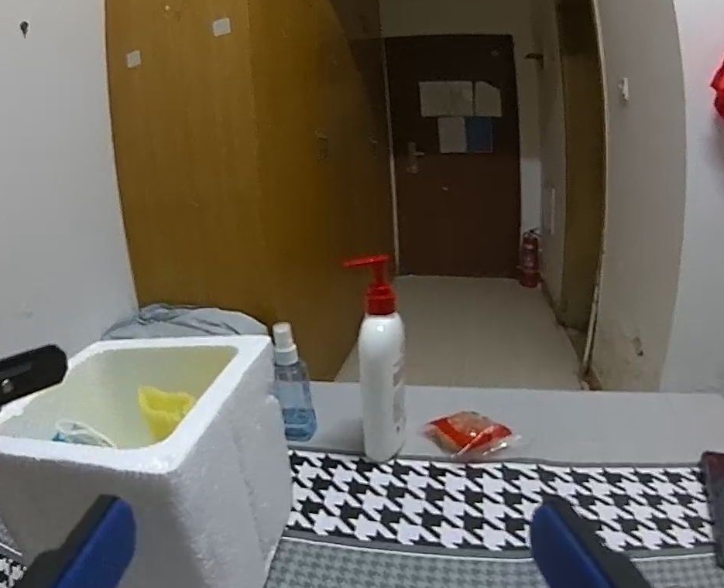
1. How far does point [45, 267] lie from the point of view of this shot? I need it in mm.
1241 mm
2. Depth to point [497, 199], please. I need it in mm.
3755 mm
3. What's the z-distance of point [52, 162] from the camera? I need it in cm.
124.4 cm
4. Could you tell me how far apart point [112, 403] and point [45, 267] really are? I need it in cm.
117.8 cm
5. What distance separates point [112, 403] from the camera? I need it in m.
0.364 m
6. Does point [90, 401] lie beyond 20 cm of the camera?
yes
